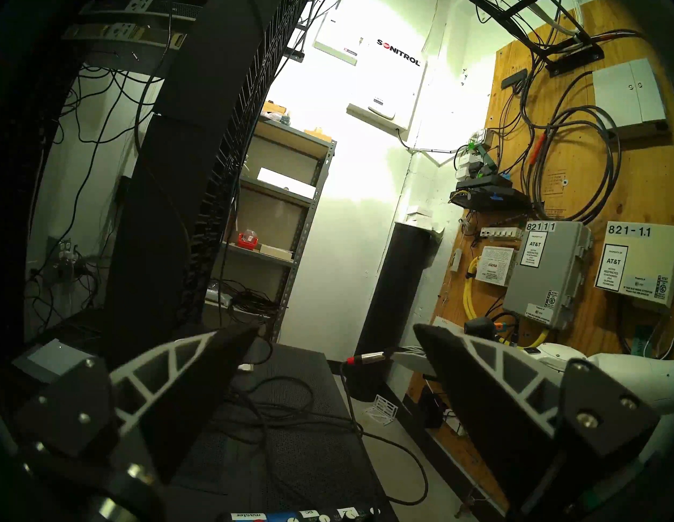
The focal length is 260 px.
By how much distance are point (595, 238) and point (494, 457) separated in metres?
1.140

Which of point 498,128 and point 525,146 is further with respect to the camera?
point 498,128

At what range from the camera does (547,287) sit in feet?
2.667

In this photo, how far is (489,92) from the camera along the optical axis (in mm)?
1557

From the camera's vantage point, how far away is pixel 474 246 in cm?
136.8

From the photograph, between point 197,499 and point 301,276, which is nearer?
point 197,499

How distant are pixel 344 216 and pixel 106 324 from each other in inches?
62.31

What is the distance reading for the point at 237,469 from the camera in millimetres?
243

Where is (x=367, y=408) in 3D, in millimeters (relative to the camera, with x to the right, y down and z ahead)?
(203, 977, 1662)

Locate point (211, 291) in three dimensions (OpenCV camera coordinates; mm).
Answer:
(-709, 173, 1438)

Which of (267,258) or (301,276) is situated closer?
(267,258)

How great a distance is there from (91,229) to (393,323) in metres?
1.897

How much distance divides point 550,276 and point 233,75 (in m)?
1.074

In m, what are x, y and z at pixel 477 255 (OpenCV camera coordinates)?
(0.743, -0.029, 1.331)

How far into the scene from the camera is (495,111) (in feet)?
4.766

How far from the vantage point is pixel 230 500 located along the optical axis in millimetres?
201

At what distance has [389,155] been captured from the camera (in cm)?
191.0

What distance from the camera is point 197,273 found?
0.598 metres

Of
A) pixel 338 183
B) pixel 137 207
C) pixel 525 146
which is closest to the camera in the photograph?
pixel 137 207

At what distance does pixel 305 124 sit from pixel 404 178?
2.730 feet

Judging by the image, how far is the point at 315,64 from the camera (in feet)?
5.519

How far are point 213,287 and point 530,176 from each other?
1.754 metres

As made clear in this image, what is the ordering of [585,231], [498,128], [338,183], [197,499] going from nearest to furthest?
[197,499] → [585,231] → [498,128] → [338,183]
